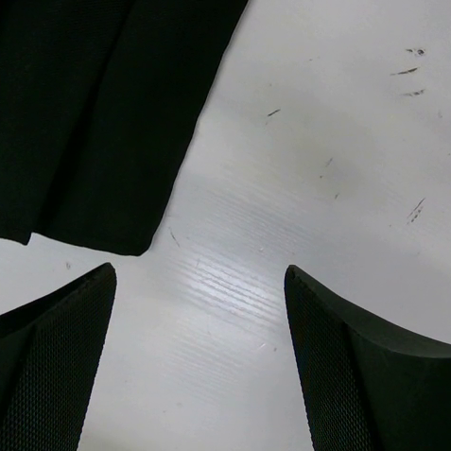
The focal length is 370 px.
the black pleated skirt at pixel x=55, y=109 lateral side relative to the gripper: Left
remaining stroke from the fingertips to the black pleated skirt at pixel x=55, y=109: 7.9 centimetres
